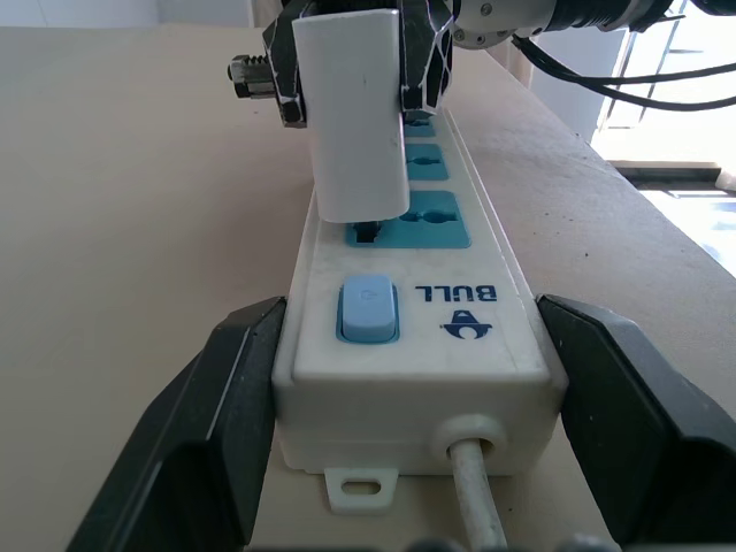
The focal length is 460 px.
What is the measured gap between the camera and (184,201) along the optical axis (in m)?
0.20

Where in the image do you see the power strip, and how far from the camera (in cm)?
(414,335), 9.2 cm

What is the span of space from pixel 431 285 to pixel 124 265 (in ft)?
0.40

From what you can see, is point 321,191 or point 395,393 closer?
point 395,393

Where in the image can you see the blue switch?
(368,312)

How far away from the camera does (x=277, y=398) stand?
0.09 m

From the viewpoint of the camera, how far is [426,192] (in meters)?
0.14

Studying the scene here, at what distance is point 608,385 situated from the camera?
0.235ft

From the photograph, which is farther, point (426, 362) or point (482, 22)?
point (482, 22)

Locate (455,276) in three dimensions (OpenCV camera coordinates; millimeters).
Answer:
(21, -1, 109)

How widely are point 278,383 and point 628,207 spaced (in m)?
0.19

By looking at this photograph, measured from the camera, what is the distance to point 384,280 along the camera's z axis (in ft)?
0.34

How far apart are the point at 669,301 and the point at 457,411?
0.11 meters

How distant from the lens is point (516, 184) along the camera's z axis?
22.5 centimetres

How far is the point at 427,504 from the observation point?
0.10 m

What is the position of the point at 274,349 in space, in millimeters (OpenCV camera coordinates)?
(-19, 14, 90)

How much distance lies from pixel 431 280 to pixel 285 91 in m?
0.06

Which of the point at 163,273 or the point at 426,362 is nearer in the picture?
the point at 426,362

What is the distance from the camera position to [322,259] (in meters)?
0.12
